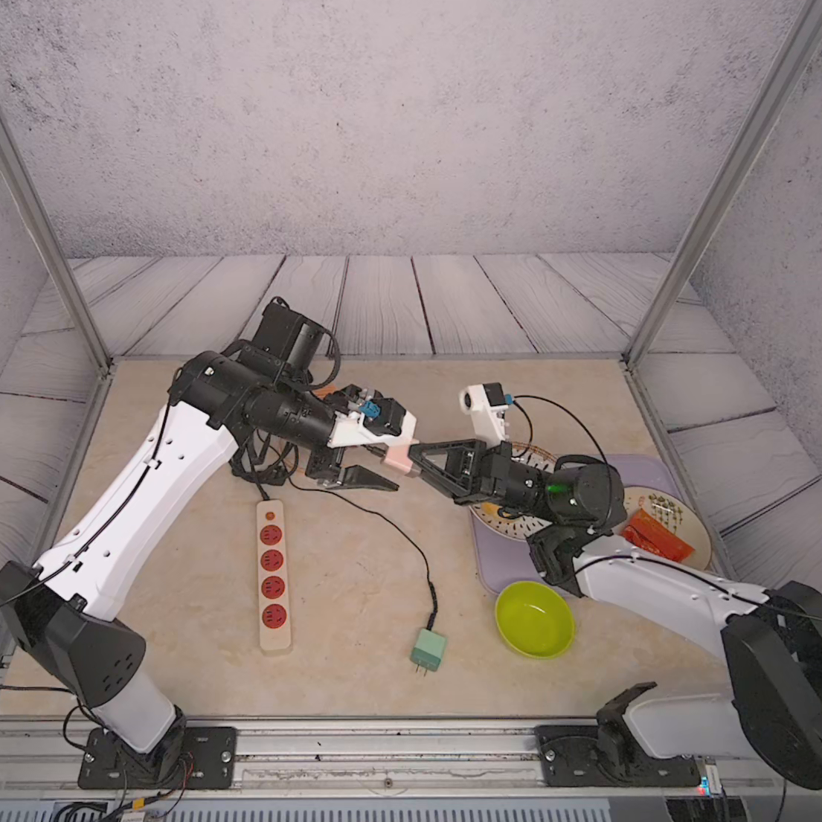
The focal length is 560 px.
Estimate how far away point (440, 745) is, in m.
0.76
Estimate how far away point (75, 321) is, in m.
1.16
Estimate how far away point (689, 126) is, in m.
0.90
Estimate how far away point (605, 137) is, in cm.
91.3
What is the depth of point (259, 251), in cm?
107.6
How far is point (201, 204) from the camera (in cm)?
100.2
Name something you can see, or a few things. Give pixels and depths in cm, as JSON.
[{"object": "lime green bowl", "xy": [536, 622], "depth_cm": 86.6}]
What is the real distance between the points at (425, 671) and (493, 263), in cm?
73.5
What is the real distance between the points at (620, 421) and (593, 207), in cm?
42.0
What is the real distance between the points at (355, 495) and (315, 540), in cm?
11.6
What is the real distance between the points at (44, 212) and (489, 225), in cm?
80.0
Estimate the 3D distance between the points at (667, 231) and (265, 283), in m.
0.77
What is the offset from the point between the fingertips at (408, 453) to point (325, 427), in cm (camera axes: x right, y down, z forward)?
-9.3, -3.2, -5.2
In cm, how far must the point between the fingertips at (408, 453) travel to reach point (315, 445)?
11.5
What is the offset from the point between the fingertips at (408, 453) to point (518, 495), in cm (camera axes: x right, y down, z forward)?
12.6, 4.8, 0.0
